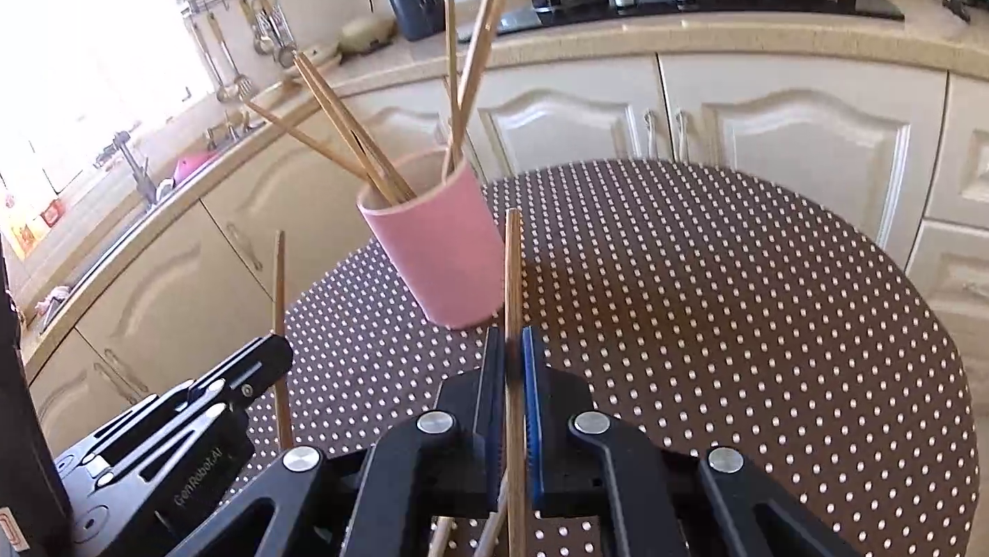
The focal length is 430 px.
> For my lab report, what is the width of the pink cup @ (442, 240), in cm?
Approx. 7.6 cm.
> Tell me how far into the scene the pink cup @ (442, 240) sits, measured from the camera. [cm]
Approx. 27.4 cm.
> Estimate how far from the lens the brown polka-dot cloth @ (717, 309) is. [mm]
Approx. 254 mm.
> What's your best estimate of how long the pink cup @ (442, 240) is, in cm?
Approx. 13.5 cm.
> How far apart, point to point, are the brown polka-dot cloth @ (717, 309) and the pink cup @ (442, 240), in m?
Approx. 0.184 m.
